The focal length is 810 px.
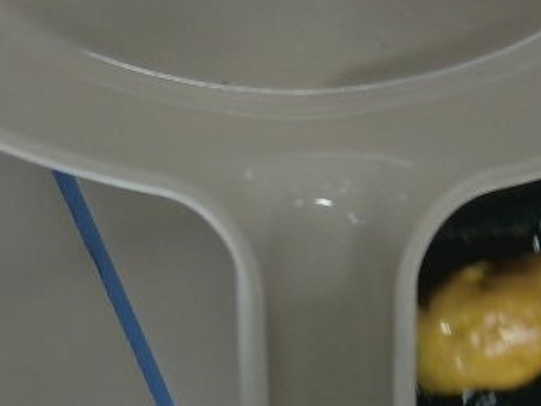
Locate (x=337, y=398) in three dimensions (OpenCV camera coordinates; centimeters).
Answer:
(1.2, 3.4, 13.9)

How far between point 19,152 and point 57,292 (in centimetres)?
29.6

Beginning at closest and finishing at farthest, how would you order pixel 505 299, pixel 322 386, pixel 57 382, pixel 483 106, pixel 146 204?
pixel 322 386 → pixel 483 106 → pixel 505 299 → pixel 146 204 → pixel 57 382

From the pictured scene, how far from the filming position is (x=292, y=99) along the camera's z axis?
0.187 m

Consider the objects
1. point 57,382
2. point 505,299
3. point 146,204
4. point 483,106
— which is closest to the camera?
point 483,106

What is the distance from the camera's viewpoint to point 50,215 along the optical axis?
16.13 inches

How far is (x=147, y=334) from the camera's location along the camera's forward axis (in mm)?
430

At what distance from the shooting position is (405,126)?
0.168 meters

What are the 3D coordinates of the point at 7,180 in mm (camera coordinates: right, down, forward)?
(-131, -11, 404)

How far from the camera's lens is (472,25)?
0.187 metres

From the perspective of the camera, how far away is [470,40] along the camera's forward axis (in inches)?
7.40

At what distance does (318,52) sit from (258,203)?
0.057 m

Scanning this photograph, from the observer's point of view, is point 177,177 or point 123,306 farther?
point 123,306

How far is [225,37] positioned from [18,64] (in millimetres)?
47

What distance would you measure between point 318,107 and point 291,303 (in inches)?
2.29

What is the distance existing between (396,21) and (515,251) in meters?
0.194

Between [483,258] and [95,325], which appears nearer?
[483,258]

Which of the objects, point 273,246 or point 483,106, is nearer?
point 273,246

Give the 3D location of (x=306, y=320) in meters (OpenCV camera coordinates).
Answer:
(0.006, 0.021, 0.140)

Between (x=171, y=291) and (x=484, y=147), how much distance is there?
0.950 feet

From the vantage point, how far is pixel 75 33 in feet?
0.615

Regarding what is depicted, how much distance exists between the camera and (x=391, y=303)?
13.7 centimetres

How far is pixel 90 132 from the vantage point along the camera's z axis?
0.509 ft
